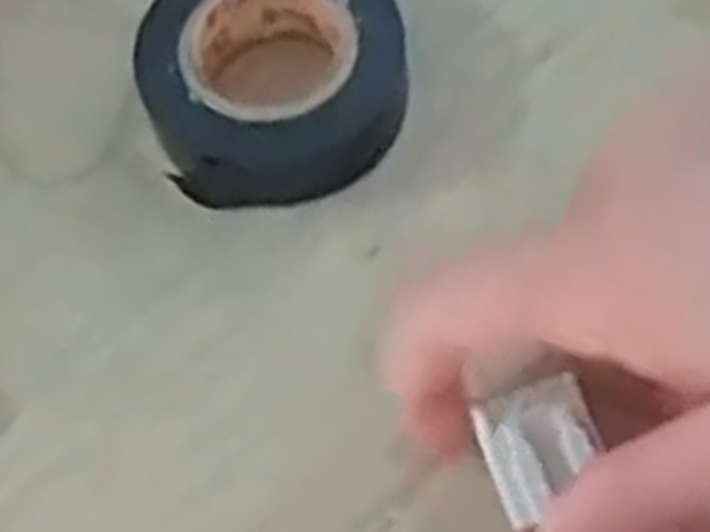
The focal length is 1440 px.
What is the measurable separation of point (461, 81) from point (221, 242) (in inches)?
2.60

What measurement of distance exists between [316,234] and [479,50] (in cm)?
6.0

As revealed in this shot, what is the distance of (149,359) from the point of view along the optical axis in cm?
29.2

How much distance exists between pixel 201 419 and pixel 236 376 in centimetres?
1.1

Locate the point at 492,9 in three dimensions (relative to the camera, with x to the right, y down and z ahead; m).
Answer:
(0.031, -0.058, 0.329)

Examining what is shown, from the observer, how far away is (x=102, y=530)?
27.8 centimetres

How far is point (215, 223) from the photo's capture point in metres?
0.305

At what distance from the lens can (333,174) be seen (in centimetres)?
30.4

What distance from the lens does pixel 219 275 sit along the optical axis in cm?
29.8

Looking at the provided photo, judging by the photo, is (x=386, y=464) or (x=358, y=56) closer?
(x=386, y=464)

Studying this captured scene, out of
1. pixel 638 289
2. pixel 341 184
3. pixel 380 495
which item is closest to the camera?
pixel 638 289

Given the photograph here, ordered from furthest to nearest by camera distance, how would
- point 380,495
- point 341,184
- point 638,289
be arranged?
1. point 341,184
2. point 380,495
3. point 638,289

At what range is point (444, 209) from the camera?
1.000 ft

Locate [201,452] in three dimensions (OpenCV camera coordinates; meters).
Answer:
(-0.030, 0.037, 0.281)

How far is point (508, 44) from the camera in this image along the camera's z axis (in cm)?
32.5

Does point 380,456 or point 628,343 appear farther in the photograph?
point 380,456

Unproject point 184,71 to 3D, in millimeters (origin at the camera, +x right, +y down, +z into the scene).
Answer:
(-36, -41, 306)

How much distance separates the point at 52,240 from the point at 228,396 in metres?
0.056

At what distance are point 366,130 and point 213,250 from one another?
4.1cm

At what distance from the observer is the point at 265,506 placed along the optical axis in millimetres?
276

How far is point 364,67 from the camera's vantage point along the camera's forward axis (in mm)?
306

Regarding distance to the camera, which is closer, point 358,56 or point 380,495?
point 380,495

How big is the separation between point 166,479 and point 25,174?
0.081 m
